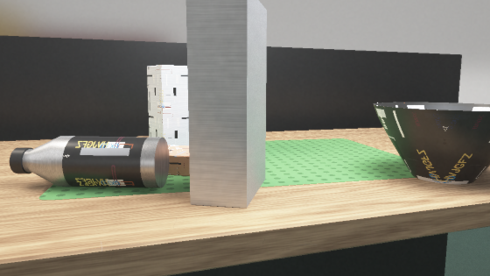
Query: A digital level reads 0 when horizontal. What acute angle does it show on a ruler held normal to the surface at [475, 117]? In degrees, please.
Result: 22
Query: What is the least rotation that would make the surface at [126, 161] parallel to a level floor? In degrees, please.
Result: 77
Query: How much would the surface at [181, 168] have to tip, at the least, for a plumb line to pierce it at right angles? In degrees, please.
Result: 90
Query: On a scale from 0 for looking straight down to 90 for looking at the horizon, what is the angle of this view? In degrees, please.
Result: 82
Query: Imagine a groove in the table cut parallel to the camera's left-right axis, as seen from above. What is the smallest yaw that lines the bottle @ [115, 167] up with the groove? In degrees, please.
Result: 5
